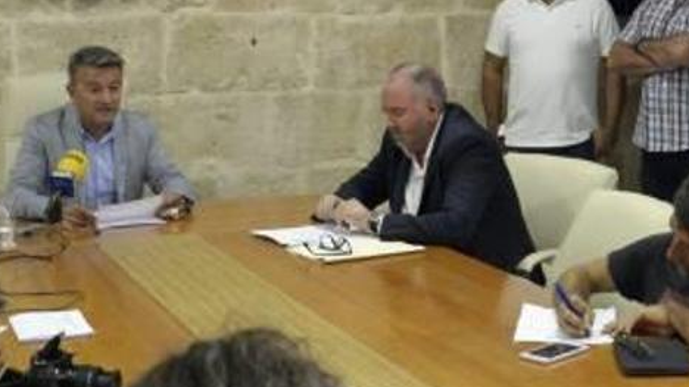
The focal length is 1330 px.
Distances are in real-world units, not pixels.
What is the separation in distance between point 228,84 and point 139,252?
1748 mm

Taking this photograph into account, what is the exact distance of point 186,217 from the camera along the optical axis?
391cm

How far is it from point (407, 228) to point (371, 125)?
1.86 meters

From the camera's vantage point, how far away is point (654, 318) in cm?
250

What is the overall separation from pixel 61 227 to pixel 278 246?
678 millimetres

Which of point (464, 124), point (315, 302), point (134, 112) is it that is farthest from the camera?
point (134, 112)

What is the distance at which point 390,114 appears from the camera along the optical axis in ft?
12.3

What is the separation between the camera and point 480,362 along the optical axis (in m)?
2.41

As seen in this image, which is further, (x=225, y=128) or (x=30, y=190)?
(x=225, y=128)

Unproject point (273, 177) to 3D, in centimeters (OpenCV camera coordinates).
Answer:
(-28, -6, 521)

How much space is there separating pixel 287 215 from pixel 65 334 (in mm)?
1397

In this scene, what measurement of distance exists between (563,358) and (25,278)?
138cm

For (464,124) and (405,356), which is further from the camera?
(464,124)

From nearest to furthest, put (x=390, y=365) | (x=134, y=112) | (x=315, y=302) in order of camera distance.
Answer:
(x=390, y=365), (x=315, y=302), (x=134, y=112)

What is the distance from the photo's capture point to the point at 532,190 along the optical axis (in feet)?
13.0

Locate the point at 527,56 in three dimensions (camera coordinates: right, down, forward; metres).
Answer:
(0.70, -0.52, 5.03)

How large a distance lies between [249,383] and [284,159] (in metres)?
4.28

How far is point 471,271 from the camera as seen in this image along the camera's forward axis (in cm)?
315

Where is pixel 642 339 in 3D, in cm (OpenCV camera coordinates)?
(55, 27, 241)

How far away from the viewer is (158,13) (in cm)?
490

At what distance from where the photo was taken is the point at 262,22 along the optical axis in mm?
5065

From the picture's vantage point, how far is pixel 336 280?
122 inches

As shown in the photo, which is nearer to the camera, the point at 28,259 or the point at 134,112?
the point at 28,259
